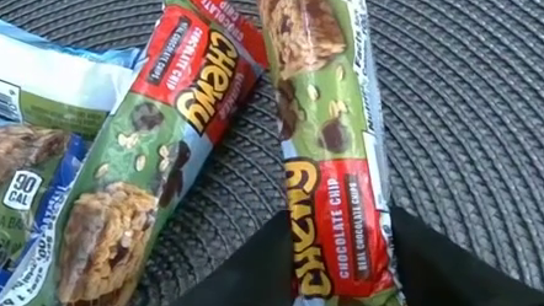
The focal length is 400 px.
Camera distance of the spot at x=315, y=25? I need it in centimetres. Around 9.6 centimeters.
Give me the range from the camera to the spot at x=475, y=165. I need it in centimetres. Around 10.8 centimeters.
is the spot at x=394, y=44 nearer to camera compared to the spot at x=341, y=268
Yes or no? No.
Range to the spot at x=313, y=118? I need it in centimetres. Around 9.1 centimeters.
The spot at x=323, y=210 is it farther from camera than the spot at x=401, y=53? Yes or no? No.
